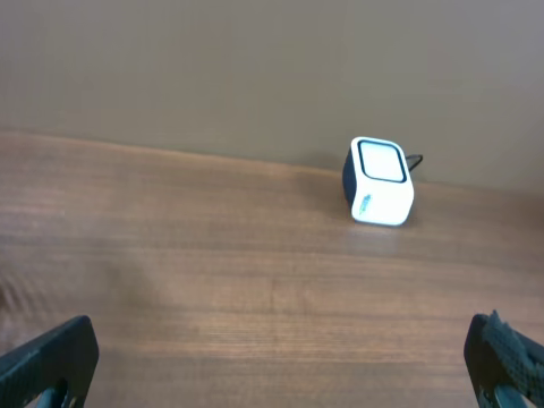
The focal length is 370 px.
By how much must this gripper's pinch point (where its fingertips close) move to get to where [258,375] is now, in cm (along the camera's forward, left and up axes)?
(22.5, 1.3, -11.6)

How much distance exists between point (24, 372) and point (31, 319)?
31.5 centimetres

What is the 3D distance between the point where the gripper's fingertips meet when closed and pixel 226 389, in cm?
24.5

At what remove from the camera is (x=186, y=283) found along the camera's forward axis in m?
0.392

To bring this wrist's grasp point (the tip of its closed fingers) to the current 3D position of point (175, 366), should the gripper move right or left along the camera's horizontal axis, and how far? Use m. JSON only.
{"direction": "left", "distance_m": 0.084}

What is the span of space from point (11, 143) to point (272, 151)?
40.3 centimetres

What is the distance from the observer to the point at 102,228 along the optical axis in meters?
0.441

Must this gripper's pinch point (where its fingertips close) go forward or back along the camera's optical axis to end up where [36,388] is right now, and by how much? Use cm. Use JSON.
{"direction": "back", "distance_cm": 2.1}

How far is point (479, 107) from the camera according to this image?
635mm

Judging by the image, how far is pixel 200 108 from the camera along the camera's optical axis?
0.603m

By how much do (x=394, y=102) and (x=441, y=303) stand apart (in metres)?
0.347

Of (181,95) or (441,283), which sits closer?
(441,283)

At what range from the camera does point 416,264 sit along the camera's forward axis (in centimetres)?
48.6

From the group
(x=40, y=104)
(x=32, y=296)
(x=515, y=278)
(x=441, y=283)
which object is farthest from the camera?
(x=40, y=104)

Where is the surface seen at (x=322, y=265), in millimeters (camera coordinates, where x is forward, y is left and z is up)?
(452, -62, -76)

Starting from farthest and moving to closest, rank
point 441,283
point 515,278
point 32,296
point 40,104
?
point 40,104 > point 515,278 > point 441,283 > point 32,296

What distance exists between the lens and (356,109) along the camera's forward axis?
623 millimetres

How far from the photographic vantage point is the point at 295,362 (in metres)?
0.338

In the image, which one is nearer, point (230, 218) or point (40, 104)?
point (230, 218)

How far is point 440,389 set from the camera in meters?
0.339

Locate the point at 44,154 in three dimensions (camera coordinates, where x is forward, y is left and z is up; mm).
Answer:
(548, 334, 73)

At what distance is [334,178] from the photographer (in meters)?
0.645

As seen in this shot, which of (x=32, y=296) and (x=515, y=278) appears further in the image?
(x=515, y=278)

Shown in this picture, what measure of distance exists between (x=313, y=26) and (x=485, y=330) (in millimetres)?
544

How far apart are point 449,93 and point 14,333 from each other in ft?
2.209

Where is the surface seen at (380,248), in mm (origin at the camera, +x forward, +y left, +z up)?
(501, -149, -61)

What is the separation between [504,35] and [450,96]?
11.7cm
